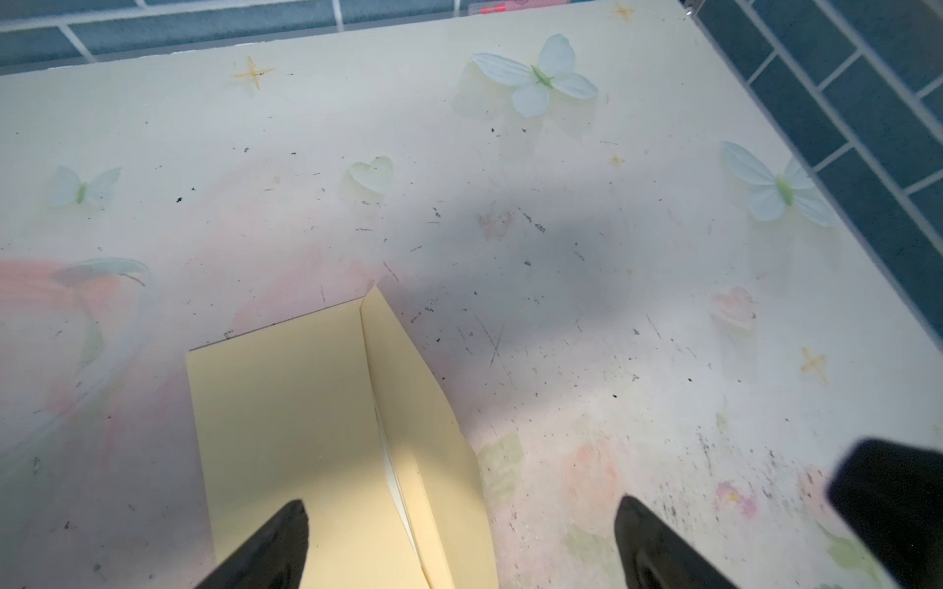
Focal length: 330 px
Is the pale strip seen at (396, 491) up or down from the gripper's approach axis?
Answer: down
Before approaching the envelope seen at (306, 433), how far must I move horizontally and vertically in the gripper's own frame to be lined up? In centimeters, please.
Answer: left 9 cm; down 6 cm
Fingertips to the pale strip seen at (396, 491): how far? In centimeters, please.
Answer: roughly 11 cm
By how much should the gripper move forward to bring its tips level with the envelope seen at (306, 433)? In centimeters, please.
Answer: roughly 9 cm
